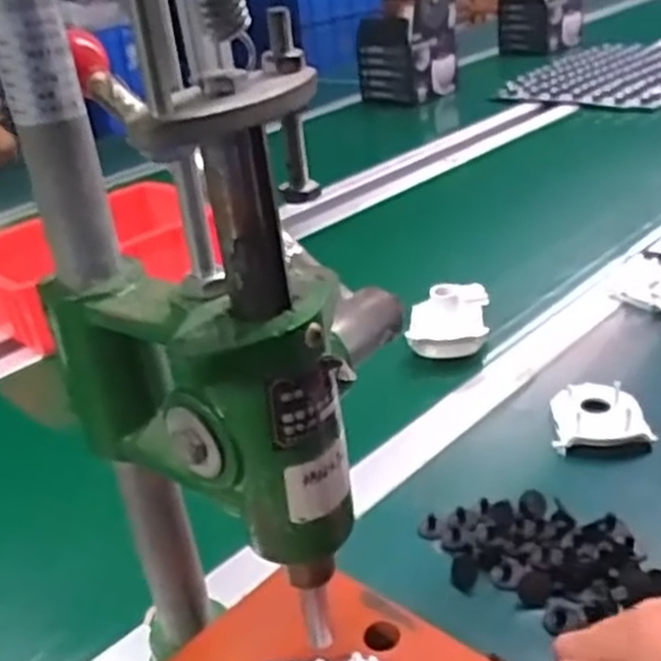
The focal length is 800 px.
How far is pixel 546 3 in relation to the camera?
1.876 meters

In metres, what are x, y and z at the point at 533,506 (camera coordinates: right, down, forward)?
(0.136, 0.118, 0.543)

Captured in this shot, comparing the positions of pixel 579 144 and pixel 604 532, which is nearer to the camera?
pixel 604 532

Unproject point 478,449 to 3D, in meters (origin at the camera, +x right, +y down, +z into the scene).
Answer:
(0.112, 0.090, 0.613)

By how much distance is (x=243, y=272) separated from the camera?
26.3 cm

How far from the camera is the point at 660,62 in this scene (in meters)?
1.586

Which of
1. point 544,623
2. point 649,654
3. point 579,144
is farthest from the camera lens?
point 579,144

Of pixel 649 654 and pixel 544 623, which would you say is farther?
pixel 544 623

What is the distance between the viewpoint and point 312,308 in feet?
0.901

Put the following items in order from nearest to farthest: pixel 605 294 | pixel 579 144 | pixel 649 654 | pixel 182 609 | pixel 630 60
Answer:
pixel 649 654 < pixel 182 609 < pixel 605 294 < pixel 579 144 < pixel 630 60

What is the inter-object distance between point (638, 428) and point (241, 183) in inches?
17.19

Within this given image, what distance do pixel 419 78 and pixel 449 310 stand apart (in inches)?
40.10

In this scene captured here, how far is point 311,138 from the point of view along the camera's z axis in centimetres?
160.4

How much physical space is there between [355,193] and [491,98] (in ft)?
2.051

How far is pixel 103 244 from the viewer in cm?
33.4

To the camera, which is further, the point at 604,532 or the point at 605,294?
the point at 605,294

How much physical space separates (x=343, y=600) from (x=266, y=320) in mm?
201

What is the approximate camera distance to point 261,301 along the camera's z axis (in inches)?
10.54

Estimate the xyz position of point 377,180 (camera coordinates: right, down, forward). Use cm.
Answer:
(7.0, -22.4, 119.2)

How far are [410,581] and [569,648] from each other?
0.435 feet

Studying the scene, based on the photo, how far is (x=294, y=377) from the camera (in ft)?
0.889

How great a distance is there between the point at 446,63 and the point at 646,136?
0.467m

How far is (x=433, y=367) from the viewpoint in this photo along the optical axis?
0.734 metres
